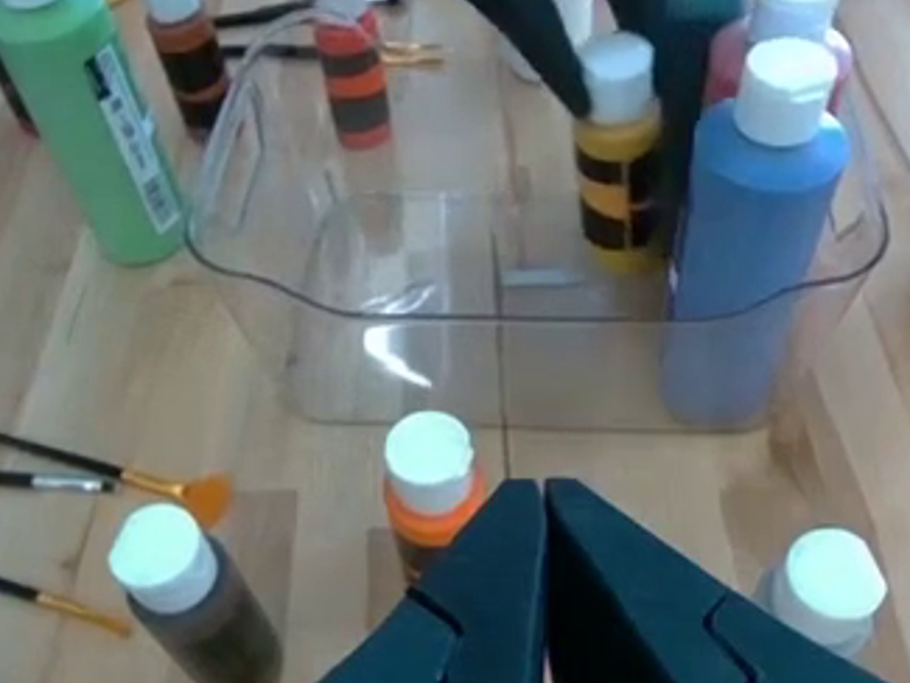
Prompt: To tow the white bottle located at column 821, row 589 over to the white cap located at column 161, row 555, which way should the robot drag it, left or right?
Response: Left

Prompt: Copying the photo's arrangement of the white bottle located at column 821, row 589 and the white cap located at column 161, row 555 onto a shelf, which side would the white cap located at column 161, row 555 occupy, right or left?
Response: Left

